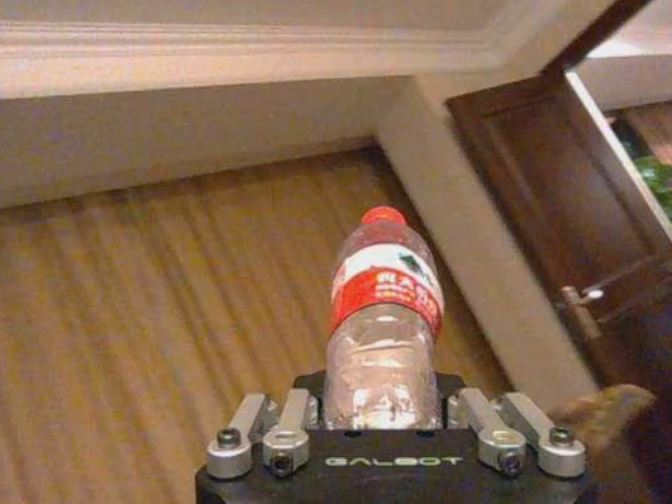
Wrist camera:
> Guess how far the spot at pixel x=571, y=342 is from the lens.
Approx. 5.6 feet
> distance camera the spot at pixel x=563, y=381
Approx. 5.8 feet
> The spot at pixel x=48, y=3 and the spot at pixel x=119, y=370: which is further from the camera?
The spot at pixel x=119, y=370
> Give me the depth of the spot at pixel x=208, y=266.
Approx. 6.0 feet
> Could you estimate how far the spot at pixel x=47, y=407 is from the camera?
Approx. 4.7 feet
